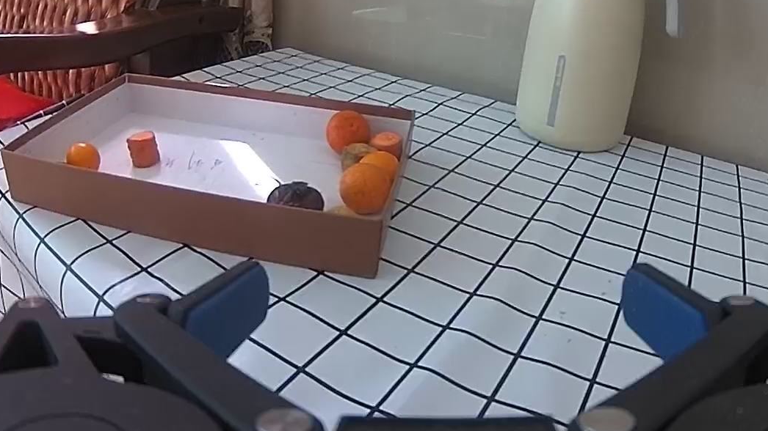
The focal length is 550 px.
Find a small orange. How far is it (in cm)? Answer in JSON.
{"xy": [365, 187], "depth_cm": 41.7}
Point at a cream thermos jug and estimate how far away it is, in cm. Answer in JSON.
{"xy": [581, 58], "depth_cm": 56.8}
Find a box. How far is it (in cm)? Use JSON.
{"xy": [230, 144], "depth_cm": 51.2}
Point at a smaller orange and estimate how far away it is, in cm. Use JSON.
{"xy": [84, 153], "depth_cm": 39.9}
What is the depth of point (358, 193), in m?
0.417
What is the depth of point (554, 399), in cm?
27.1
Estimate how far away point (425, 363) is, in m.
0.291
